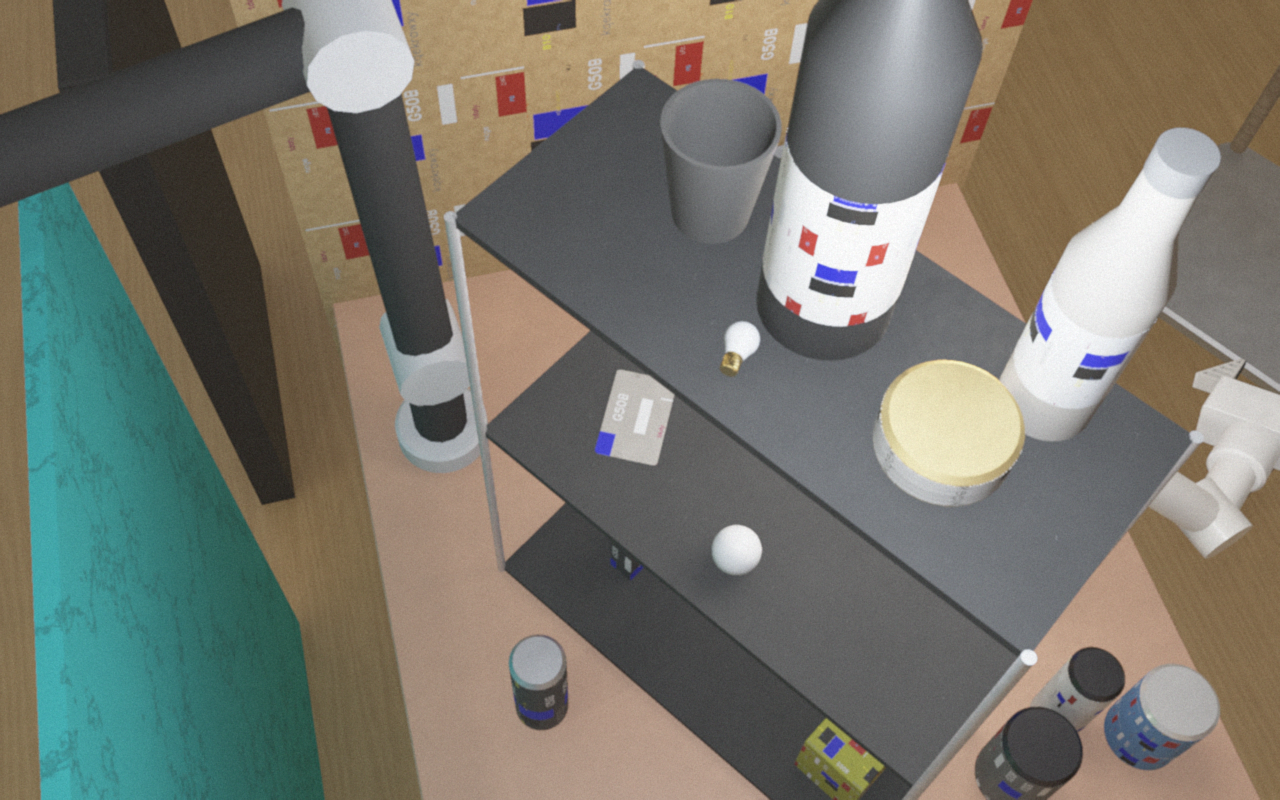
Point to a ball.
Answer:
(736, 550)

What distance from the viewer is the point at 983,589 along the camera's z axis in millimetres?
760

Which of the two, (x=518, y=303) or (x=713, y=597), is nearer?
(x=713, y=597)

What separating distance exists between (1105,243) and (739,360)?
23.1 cm

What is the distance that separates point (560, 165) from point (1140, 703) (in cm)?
75.7

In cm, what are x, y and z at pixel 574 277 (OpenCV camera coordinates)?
(-4.3, -8.0, 86.2)

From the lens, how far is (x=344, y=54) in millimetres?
912

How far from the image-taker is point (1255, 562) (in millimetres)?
2468

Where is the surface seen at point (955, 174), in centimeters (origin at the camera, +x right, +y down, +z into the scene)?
(39.7, -28.4, 166.4)

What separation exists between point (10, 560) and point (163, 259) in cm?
89.6

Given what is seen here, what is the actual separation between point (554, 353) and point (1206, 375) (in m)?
0.71

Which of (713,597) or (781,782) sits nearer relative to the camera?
(713,597)

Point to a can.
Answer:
(1083, 686)

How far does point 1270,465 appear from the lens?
4.323 ft

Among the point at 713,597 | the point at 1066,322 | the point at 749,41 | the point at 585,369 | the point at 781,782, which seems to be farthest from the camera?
the point at 749,41

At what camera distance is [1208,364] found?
8.824 feet

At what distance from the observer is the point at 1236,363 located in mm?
1429

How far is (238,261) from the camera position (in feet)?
7.75

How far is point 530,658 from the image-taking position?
120.5 centimetres
